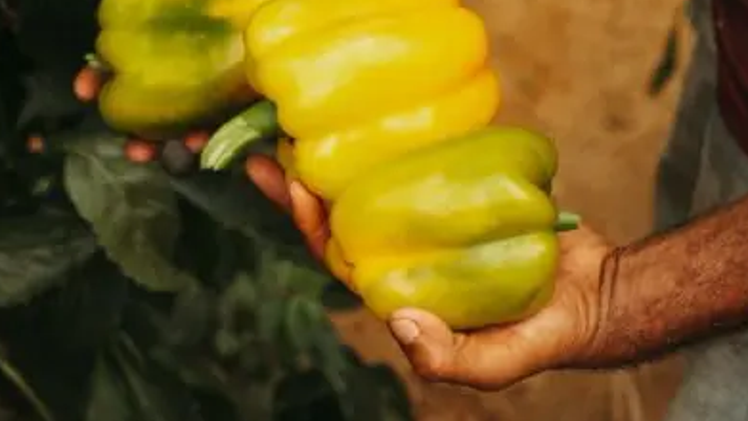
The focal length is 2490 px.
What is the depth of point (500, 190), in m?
1.048
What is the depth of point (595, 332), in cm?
103.5
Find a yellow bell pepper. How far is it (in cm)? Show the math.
Pixel: (360, 77)
Edge pixels: (207, 146), (486, 39)
Apparent size = sqrt((486 - 207)^2 + (146 - 39)^2) = 299 px
Physical size: about 13.1 cm
Depth = focal length * physical size / apparent size = 2490 * 13.1 / 299 = 109.1 cm
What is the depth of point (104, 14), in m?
1.151
